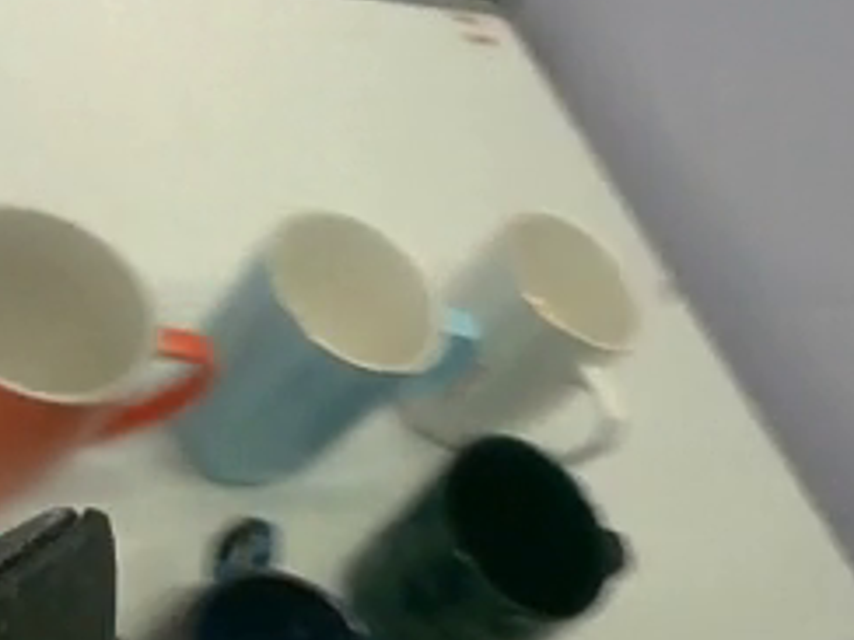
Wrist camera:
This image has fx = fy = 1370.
Input: Suppose someone at the camera is told the light blue cup located at (327, 330) is rightward of the orange cup located at (15, 344). Were they told the truth?
A) no
B) yes
Output: B
Input: Asked which side of the dark green cup located at (467, 582) the orange cup located at (15, 344) is on, which answer would be a lie, left or right?
A) left
B) right
Output: B
Input: Quick one: tapping the dark green cup located at (467, 582) to move it nearer the light blue cup located at (327, 330). right or left side, as seen in the image?
A) left
B) right
Output: B
